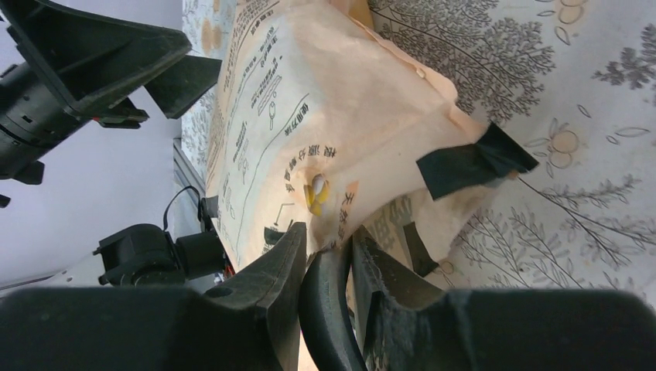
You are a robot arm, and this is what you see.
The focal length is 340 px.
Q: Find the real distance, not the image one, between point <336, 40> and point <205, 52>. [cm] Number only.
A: 39.5
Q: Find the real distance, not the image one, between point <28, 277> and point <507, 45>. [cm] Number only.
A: 86.8
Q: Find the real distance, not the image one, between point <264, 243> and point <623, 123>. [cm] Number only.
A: 16.9
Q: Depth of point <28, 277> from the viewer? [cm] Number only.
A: 64.6
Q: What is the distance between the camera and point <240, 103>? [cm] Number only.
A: 19.3
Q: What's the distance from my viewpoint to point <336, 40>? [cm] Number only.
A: 14.9
